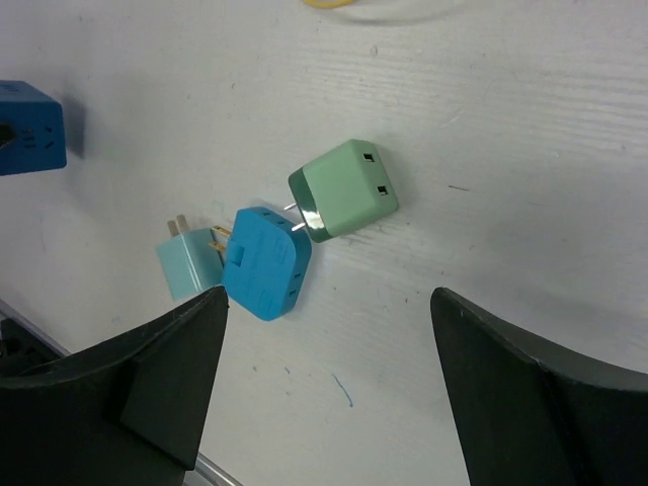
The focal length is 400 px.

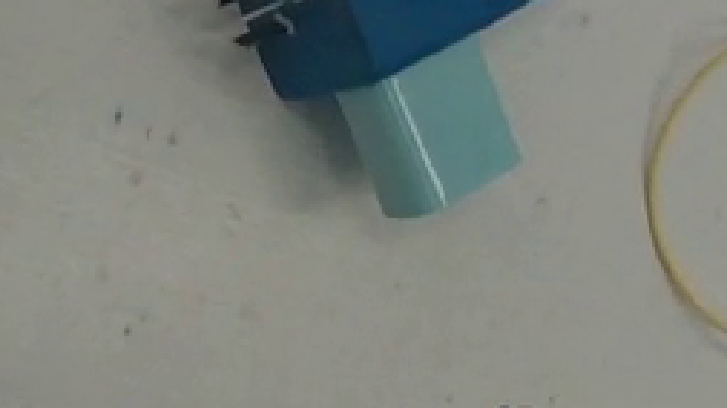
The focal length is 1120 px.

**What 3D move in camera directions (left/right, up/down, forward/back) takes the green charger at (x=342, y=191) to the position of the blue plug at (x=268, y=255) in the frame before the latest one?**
4.4 centimeters left, 3.2 centimeters down and 4.4 centimeters forward

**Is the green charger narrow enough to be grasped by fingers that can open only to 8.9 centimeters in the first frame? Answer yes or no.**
yes

